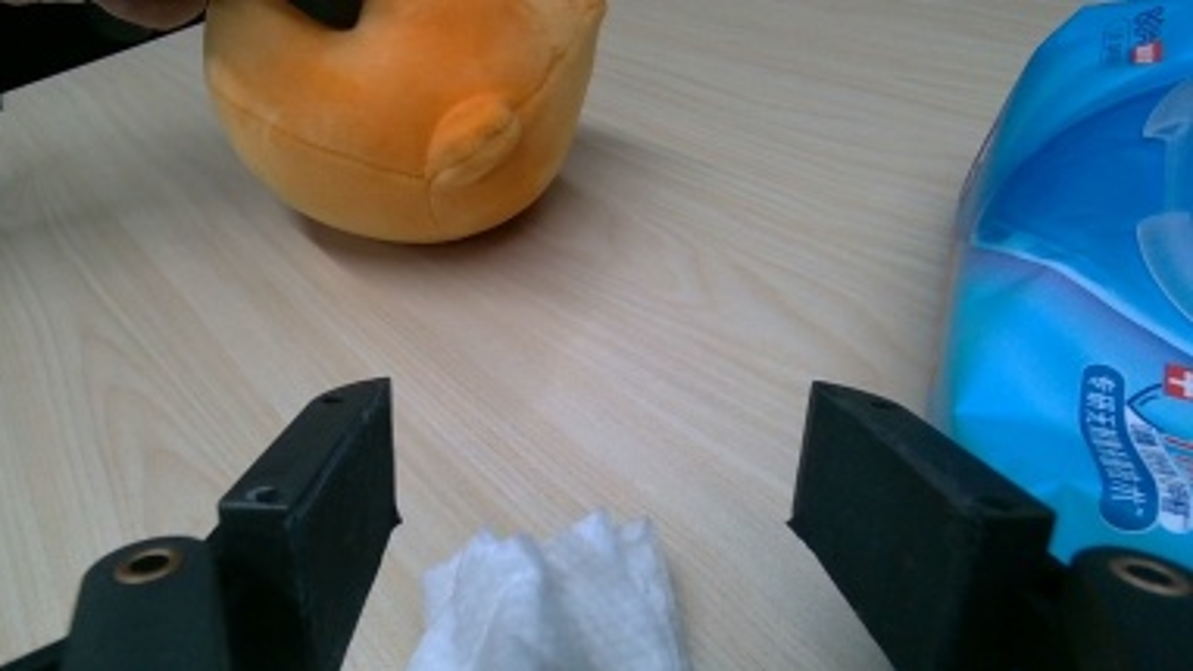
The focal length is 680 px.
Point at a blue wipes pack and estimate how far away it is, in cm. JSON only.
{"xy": [1063, 388], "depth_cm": 11.3}
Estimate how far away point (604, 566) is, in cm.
14.6
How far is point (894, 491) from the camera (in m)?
0.076
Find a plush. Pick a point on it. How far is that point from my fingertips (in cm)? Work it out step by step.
Where the fingertips would meet: at (583, 414), depth ~ 11.2 cm
Plush: at (401, 117), depth ~ 21.4 cm
Forward = object depth - fingertip depth = 21.4 - 11.2 = 10.2 cm
Right of the fingertips ~ -5.0 cm
Down from the fingertips ~ -8.8 cm
Total distance = sqrt(forward**2 + right**2 + down**2) = sqrt(10.2**2 + (-5.0)**2 + (-8.8)**2) = 14.4 cm
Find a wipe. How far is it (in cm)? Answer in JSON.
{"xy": [548, 666], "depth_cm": 12.1}
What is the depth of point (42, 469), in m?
0.213
